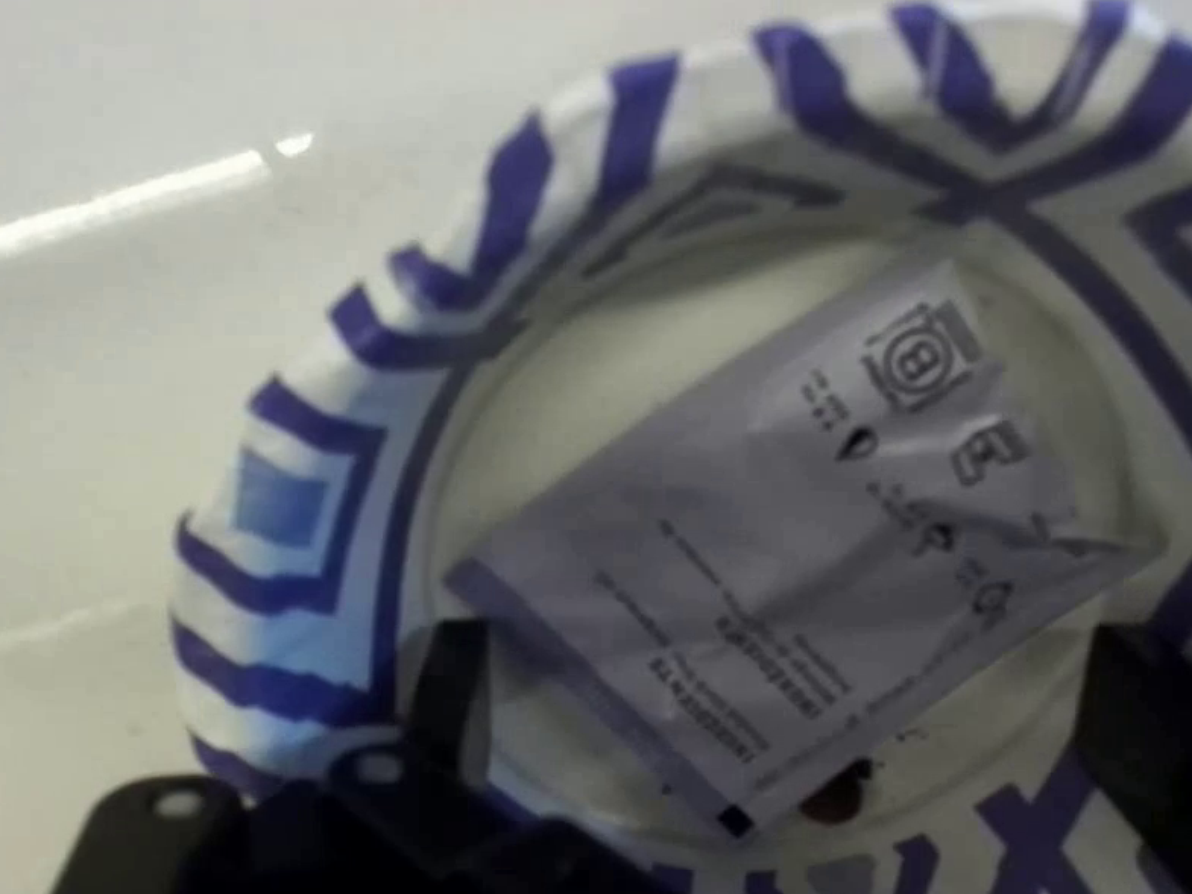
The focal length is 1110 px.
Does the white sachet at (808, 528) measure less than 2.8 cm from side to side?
no
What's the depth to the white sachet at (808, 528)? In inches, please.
5.9 in
